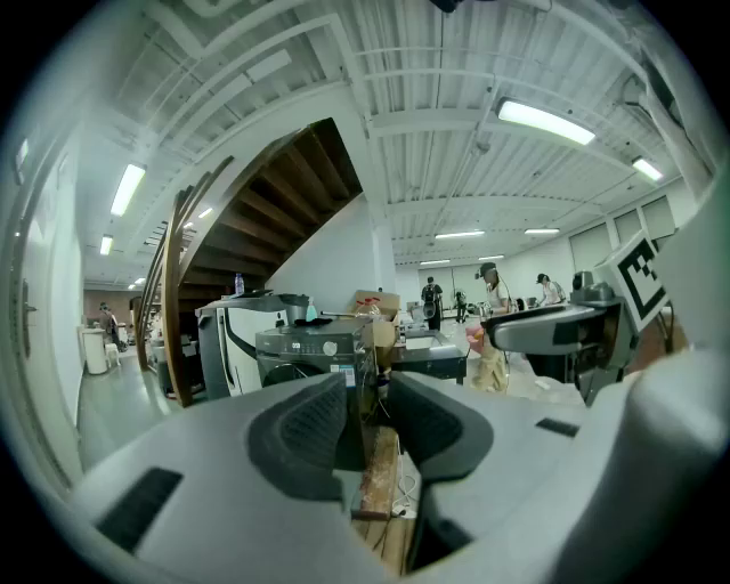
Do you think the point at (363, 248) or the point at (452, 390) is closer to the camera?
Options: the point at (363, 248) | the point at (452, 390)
the point at (452, 390)
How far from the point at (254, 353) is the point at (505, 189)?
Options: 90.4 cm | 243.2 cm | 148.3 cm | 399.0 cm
399.0 cm
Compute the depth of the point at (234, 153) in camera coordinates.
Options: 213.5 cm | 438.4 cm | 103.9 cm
103.9 cm
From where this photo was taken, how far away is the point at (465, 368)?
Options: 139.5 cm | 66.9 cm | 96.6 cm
96.6 cm
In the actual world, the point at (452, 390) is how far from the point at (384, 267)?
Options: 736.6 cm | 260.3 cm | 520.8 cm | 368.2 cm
260.3 cm
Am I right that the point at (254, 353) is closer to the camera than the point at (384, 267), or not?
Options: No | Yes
Yes
